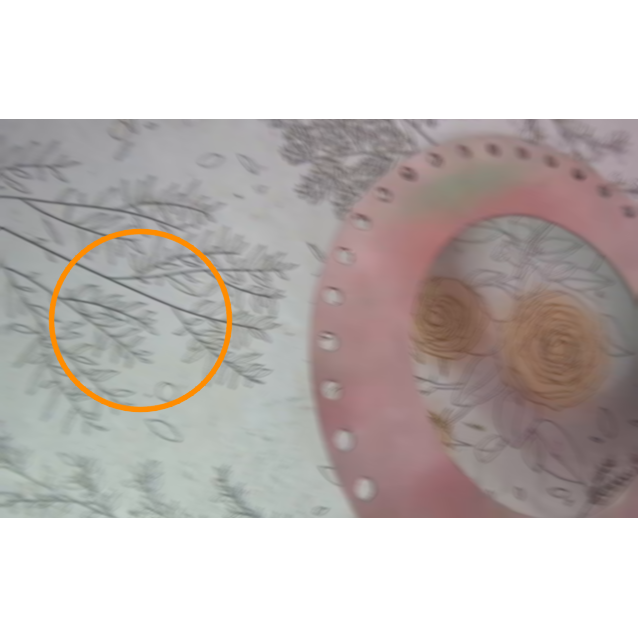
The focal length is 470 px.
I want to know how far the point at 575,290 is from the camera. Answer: Approximately 15.1 cm
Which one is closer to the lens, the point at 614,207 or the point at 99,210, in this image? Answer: The point at 614,207
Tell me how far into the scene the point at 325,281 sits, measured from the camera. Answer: Approximately 15.9 cm
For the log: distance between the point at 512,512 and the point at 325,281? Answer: Approximately 9.6 cm
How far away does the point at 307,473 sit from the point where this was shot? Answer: Approximately 16.1 cm
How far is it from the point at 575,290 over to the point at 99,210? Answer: Approximately 16.3 cm
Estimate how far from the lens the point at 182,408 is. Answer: Approximately 16.7 cm
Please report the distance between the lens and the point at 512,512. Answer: Approximately 14.9 cm
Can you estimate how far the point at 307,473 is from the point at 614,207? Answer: Approximately 13.8 cm
